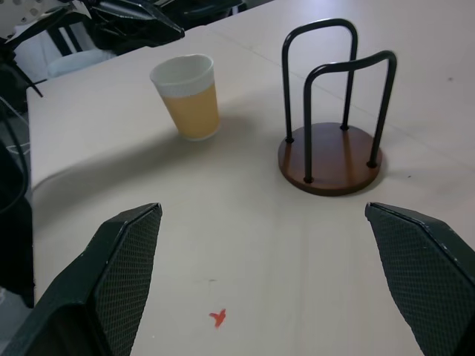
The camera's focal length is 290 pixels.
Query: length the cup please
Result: 10.2 centimeters
